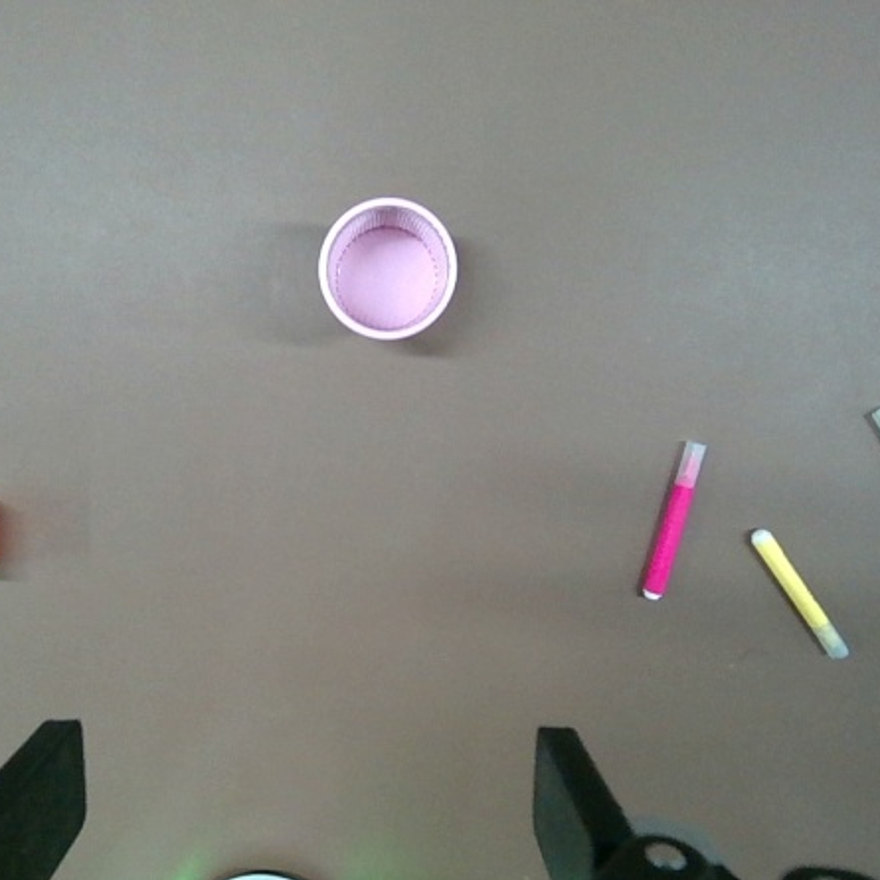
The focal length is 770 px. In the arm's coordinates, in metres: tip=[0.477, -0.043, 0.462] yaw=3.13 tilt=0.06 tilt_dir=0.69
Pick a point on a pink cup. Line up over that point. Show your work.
Pink cup: at (327, 271)
Where the gripper would land: (371, 487)
Offset right in the image ~ -0.024 m
Offset up in the image ~ 0.158 m
Image right, in the arm's axes = (cos(yaw), sin(yaw)) = (cos(3.13), sin(3.13)) = (-1.000, 0.012)
Image up, in the arm's axes = (-sin(yaw), cos(yaw)) = (-0.012, -1.000)
Move = offset right * image right + offset up * image up = -0.024 * (-1.000, 0.012) + 0.158 * (-0.012, -1.000) = (0.022, -0.158) m
Goal = tip + move = (0.477, -0.043) + (0.022, -0.158) = (0.499, -0.201) m
Distance to move = sqrt(0.022**2 + (-0.158)**2) = 0.160 m
Already lined up (within 0.02 m)? 0.160 >= 0.02, so no
